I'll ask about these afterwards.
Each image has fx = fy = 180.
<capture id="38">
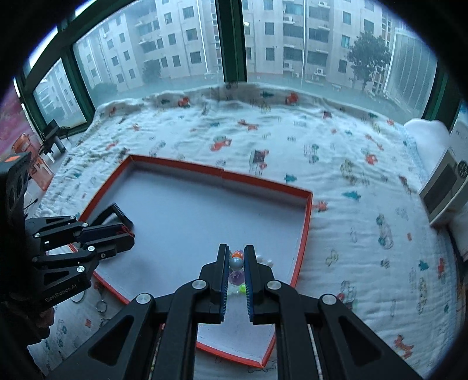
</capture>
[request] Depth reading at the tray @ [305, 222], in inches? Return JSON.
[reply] {"answer_in": 7.2}
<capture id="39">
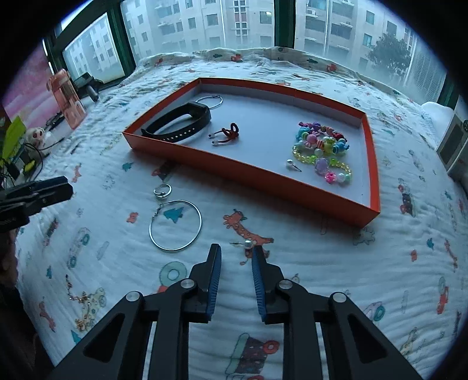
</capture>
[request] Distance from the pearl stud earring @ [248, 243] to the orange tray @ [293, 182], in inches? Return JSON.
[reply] {"answer_in": 2.3}
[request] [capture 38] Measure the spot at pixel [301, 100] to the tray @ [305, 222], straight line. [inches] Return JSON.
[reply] {"answer_in": 13.2}
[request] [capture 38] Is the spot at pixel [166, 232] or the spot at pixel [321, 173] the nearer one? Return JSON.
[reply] {"answer": "spot at pixel [166, 232]"}
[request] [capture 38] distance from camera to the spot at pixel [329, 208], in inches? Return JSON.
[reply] {"answer_in": 8.4}
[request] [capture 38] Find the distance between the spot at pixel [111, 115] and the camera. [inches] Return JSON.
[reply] {"answer_in": 17.6}
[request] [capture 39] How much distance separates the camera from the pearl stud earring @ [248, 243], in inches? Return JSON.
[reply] {"answer_in": 5.4}
